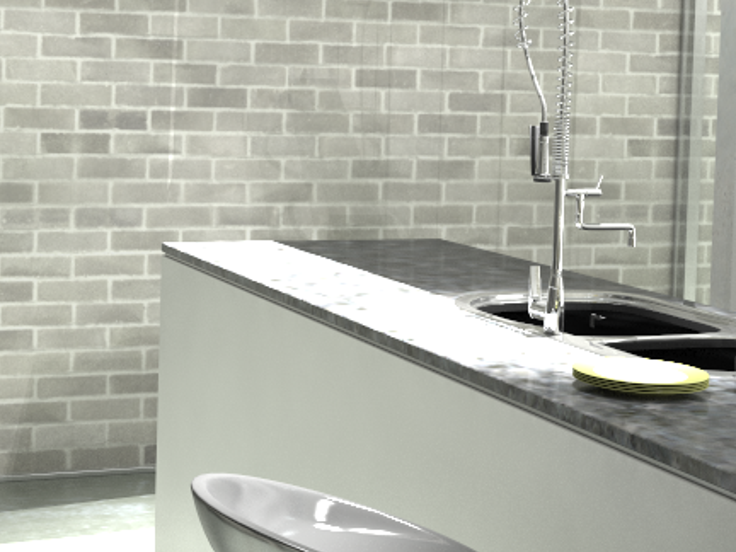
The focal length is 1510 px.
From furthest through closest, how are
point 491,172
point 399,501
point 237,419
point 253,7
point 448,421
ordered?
point 491,172 → point 253,7 → point 237,419 → point 399,501 → point 448,421

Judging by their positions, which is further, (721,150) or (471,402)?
(721,150)

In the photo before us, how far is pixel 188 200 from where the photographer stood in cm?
552

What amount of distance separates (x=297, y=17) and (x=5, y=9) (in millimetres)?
1103

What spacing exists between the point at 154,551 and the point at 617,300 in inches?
64.5

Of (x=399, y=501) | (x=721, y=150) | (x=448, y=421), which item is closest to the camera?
(x=448, y=421)

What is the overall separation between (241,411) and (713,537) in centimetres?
183

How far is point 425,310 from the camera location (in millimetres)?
3298

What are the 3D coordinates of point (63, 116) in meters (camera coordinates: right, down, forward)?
(-1.08, -0.56, 5.28)

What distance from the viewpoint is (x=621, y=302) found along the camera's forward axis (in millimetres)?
3639

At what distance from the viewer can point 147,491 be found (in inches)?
210

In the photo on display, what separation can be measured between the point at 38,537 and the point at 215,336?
1245 mm

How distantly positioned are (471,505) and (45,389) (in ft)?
9.81

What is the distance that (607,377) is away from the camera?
253cm

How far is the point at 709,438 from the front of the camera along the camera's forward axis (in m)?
2.25

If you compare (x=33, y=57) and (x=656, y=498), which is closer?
(x=656, y=498)

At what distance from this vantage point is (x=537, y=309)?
3.09 metres

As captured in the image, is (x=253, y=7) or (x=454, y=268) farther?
(x=253, y=7)

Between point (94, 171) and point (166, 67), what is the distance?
461 millimetres

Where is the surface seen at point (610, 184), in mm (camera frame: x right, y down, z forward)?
(978, -376, 6265)

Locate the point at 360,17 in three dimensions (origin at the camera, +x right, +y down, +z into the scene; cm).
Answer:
(-3, -98, 571)

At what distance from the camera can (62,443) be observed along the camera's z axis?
544 centimetres

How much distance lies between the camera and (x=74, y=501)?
5.17m
